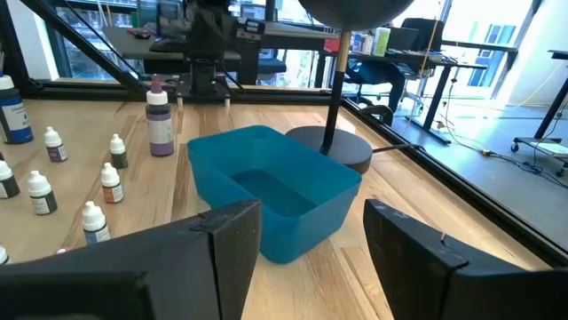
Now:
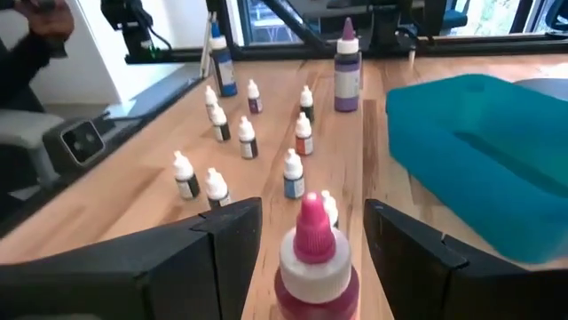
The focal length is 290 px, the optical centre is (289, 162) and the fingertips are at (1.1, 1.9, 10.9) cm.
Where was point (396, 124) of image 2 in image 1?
[197, 169]
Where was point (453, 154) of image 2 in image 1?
[233, 192]
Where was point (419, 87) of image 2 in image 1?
[216, 137]
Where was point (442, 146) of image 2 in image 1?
[227, 186]
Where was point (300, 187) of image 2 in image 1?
[104, 236]
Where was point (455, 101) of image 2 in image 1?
[247, 146]
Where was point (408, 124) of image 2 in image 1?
[207, 169]
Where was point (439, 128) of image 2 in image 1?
[224, 172]
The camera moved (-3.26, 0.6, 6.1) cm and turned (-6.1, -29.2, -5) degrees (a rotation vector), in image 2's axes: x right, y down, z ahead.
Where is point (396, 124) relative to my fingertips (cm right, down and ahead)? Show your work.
In image 1: (197, 169)
Lens distortion: small
Corrected for the turn = (197, 169) rotated by (6.1, 29.2, 5) degrees = (350, 136)
Disparity in x = 350 - 396 = -46 px
Pixels from centre = 350 - 289 = 61 px
Depth = (focal length * move right - pixels from centre * move ahead) / disparity = (290 * (-3.26) - 61 * 6.1) / (-46) = (-945.4 - 372.1) / (-46) = -1317.5 / (-46) = 28.6 cm
Right of the camera = (x - centre x) * depth / focal length = (396 - 289) * 28.6 / 290 = 10.6 cm
Down from the camera = (y - centre y) * depth / focal length = (124 - 162) * 28.6 / 290 = -3.7 cm
From the fingertips = (right, down, depth) - fingertips = (10.6, -3.7, 28.6) - (1.1, 1.9, 10.9) = (9.5, -5.6, 17.7) cm
Between the fingers? no
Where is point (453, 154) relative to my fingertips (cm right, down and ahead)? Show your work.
In image 1: (233, 192)
Lens distortion: small
Corrected for the turn = (233, 192) rotated by (6.1, 29.2, 5) degrees = (383, 162)
Disparity in x = 383 - 453 = -70 px
Pixels from centre = 383 - 289 = 94 px
Depth = (focal length * move right - pixels from centre * move ahead) / disparity = (290 * (-3.26) - 94 * 6.1) / (-70) = (-945.4 - 573.4) / (-70) = -1518.8 / (-70) = 21.7 cm
Right of the camera = (x - centre x) * depth / focal length = (453 - 289) * 21.7 / 290 = 12.3 cm
Down from the camera = (y - centre y) * depth / focal length = (154 - 162) * 21.7 / 290 = -0.6 cm
From the fingertips = (right, down, depth) - fingertips = (12.3, -0.6, 21.7) - (1.1, 1.9, 10.9) = (11.2, -2.5, 10.8) cm
Between the fingers? no
